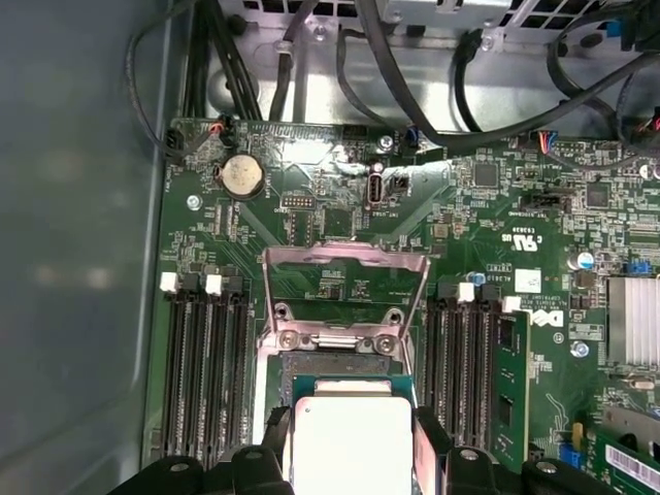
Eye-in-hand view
- distance camera the cpu at pixel (352,443)
(a) 92 millimeters (b) 146 millimeters
- (b) 146 millimeters
- Measure the straight-line distance from the green card at pixel (510,381) to the cpu at pixel (352,443).
(a) 293 millimeters (b) 81 millimeters (c) 154 millimeters
- (b) 81 millimeters
- Does the green card at pixel (510,381) or pixel (576,174) sit farther from the camera?
(a) the green card at pixel (510,381) (b) pixel (576,174)
- (b) pixel (576,174)
- For this image, is pixel (658,351) less than 400 millimeters away from the camera?
(a) Yes (b) No
- (a) Yes
- Which is the more distant of pixel (281,87) and pixel (136,116)?
(a) pixel (281,87) (b) pixel (136,116)
- (a) pixel (281,87)
- I'd like the distance from the camera to pixel (575,325).
(a) 107 millimeters (b) 203 millimeters (c) 56 millimeters
- (b) 203 millimeters
- the depth at pixel (541,257)?
(a) 205 millimeters (b) 321 millimeters
- (a) 205 millimeters
- What's the distance between pixel (136,116) and pixel (562,122)?
(a) 137 millimeters (b) 218 millimeters (c) 86 millimeters
- (b) 218 millimeters
